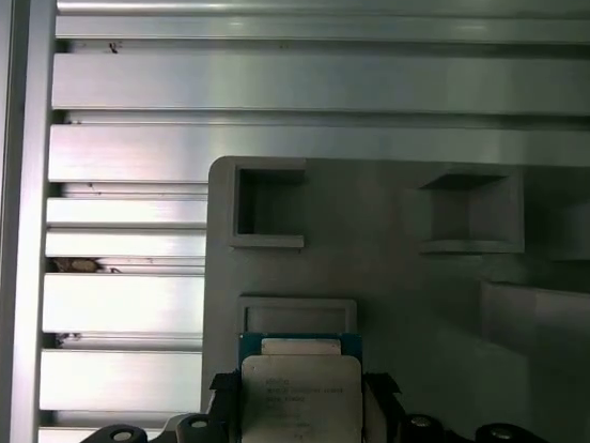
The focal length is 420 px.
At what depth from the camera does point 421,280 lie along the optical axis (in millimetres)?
217

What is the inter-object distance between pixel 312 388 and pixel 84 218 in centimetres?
15.2

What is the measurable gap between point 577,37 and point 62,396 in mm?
337

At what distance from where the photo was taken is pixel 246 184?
19.6 cm

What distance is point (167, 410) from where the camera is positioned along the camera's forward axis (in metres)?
0.214

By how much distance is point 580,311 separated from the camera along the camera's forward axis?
0.496ft

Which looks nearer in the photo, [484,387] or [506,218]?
[506,218]

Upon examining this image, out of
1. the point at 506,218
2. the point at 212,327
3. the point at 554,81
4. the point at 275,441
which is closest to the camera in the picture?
the point at 275,441

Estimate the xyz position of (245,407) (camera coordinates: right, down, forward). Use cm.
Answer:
(-1.7, 6.4, 14.3)

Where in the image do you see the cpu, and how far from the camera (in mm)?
[300,408], 143 mm

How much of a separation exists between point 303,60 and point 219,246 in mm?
110

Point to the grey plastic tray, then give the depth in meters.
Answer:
[405,287], 0.217 meters

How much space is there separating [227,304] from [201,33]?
147mm

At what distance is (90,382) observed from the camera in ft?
0.700

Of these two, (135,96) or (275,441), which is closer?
(275,441)

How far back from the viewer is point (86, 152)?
222 millimetres

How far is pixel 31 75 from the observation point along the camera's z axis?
22.4 cm

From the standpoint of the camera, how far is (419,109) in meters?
0.231

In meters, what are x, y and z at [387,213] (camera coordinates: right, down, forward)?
(0.047, -0.004, 0.219)
